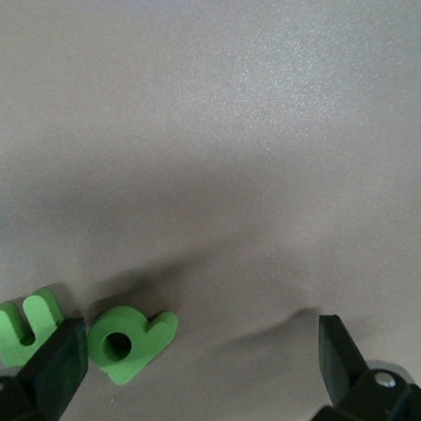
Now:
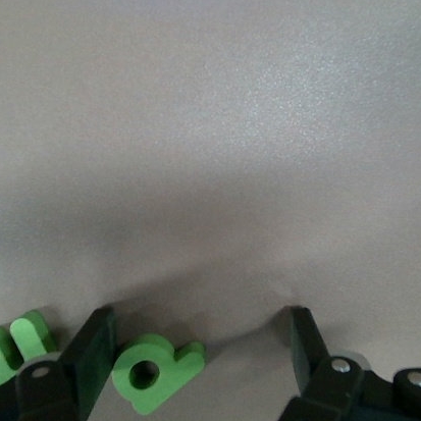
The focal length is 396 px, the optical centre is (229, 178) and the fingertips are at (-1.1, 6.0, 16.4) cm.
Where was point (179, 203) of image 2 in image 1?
[175, 187]
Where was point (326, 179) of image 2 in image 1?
[325, 158]
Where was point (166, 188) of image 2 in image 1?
[160, 172]
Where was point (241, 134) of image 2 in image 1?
[235, 115]
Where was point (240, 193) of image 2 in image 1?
[236, 176]
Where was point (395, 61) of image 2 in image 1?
[386, 21]
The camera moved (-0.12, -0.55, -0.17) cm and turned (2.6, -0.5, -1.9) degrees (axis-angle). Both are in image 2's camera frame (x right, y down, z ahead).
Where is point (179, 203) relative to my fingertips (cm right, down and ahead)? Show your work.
Same point in image 1: (175, 187)
Lens distortion: small
Corrected for the turn = (175, 187) rotated by (-2.6, 0.5, 1.9) degrees = (178, 203)
Shift in x = 178 − 179 = -1 px, too small to triangulate
Estimated depth ≈ 14.9 cm
Right of the camera = (x − centre x) × depth / focal length = (179 − 229) × 14.9 / 396 = -1.9 cm
Down from the camera = (y − centre y) × depth / focal length = (203 − 178) × 14.9 / 396 = 0.9 cm
From the fingertips = (right, down, depth) − fingertips = (-1.9, 0.9, 14.9) − (-1.1, 6.0, 16.4) = (-0.8, -5.1, -1.5) cm
Between the fingers? no
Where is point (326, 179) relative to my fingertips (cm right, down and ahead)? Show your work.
Same point in image 1: (325, 158)
Lens distortion: small
Corrected for the turn = (325, 158) rotated by (-2.6, 0.5, 1.9) degrees = (329, 179)
Shift in x = 329 − 326 = 3 px, too small to triangulate
Estimated depth ≈ 15.0 cm
Right of the camera = (x − centre x) × depth / focal length = (326 − 229) × 15.0 / 396 = 3.7 cm
Down from the camera = (y − centre y) × depth / focal length = (179 − 178) × 15.0 / 396 = 0.0 cm
From the fingertips = (right, down, depth) − fingertips = (3.7, 0.0, 15.0) − (-1.1, 6.0, 16.4) = (4.8, -6.0, -1.4) cm
Between the fingers? no
